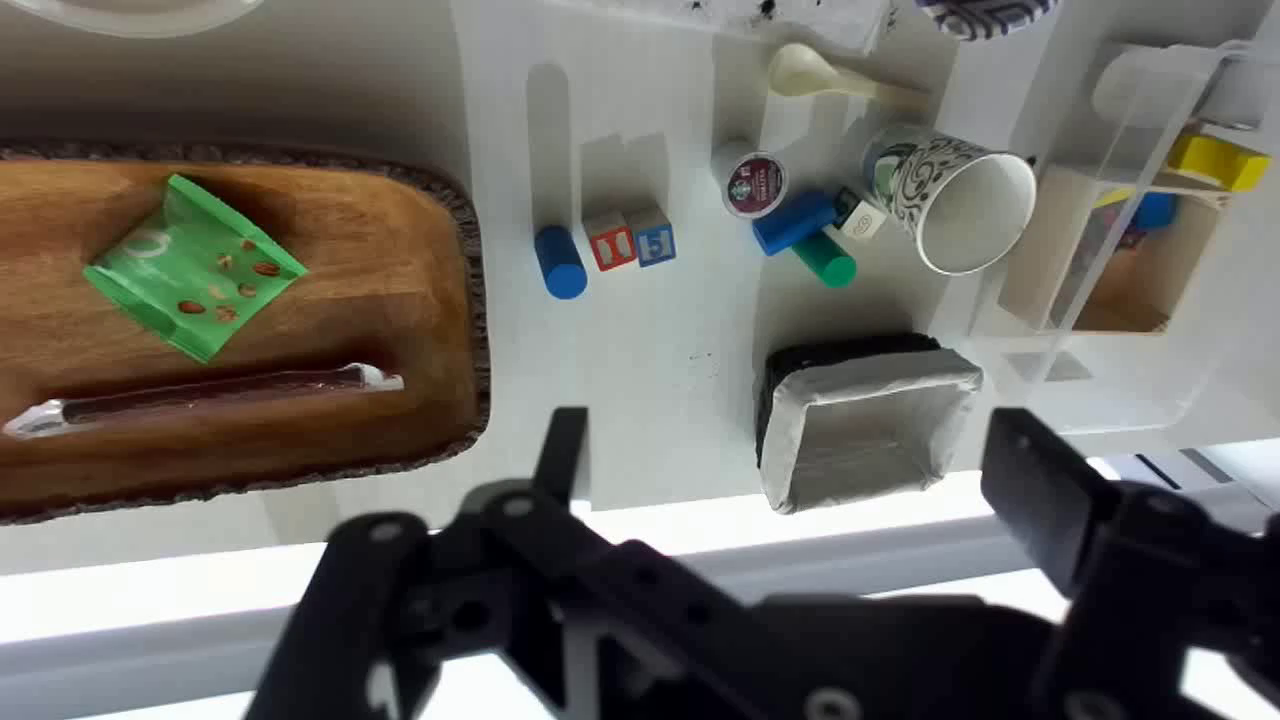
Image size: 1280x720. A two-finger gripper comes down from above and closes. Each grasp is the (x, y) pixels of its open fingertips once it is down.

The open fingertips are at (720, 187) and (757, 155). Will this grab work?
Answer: No

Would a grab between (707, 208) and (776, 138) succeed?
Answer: Yes

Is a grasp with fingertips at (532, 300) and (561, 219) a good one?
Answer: Yes

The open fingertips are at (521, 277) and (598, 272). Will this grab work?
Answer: Yes

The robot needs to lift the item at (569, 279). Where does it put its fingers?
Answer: [[515, 283], [607, 245]]

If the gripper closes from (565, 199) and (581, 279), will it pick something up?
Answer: No

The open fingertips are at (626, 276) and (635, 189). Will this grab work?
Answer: Yes

